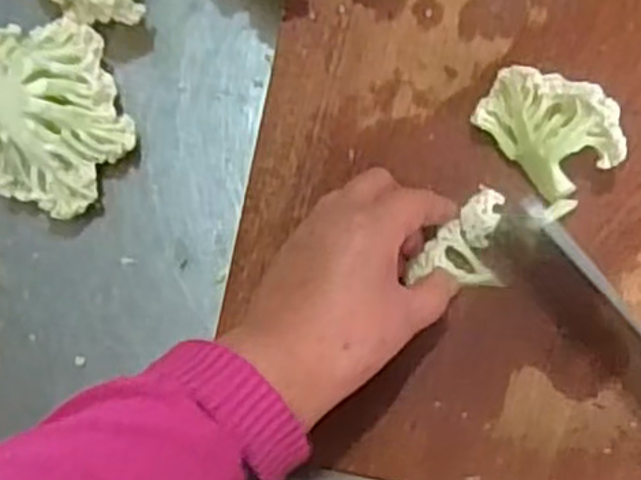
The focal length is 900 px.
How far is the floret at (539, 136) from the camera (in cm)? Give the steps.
Endpoints: (509, 65), (606, 170)
Actual size ≈ 7.7 cm
Size in pixels = √((606 − 509)² + (170 − 65)²) = 143 px
Distance = focal length × actual size / size in pixels = 900 × 7.7 / 143 = 48.5 cm
